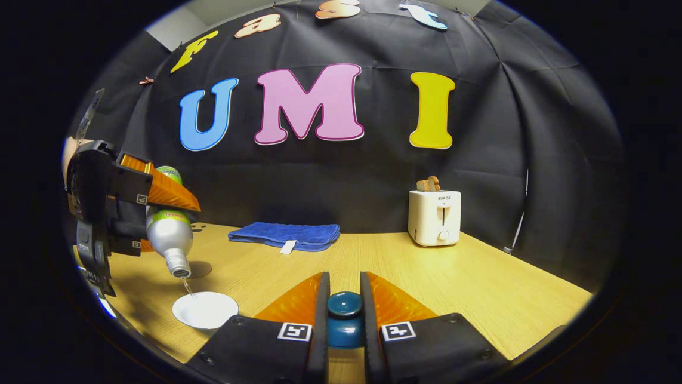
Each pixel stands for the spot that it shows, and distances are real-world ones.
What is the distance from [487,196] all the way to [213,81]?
47.90 inches

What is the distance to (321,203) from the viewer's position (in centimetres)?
68.6

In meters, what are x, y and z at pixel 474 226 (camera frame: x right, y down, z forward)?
(0.500, 0.148, 0.586)

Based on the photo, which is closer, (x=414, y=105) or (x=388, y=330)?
(x=388, y=330)

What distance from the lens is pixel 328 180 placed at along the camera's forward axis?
662 mm

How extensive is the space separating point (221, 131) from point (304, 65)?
0.424 metres

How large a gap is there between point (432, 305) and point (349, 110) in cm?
63.0

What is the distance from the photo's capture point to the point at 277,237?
58.5 centimetres

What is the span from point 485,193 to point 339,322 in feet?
2.330

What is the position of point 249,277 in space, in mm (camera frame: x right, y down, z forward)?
(-187, 198, 322)

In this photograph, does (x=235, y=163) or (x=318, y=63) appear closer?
(x=318, y=63)

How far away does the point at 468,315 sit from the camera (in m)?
0.165

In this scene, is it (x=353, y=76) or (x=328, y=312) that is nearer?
(x=328, y=312)

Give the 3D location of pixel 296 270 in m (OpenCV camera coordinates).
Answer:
(-0.097, 0.195, 0.383)

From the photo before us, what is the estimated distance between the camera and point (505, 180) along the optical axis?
518 mm

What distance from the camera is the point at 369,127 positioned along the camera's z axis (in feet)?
1.970

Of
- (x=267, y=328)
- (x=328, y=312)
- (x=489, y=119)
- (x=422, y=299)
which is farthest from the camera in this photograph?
(x=489, y=119)

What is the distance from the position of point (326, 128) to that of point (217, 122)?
44.5 centimetres

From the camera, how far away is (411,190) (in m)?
0.658

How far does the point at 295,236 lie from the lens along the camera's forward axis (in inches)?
22.96

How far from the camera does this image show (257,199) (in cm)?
69.4

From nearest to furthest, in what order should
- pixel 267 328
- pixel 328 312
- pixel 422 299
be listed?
pixel 267 328 → pixel 328 312 → pixel 422 299

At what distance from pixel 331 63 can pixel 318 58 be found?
58mm
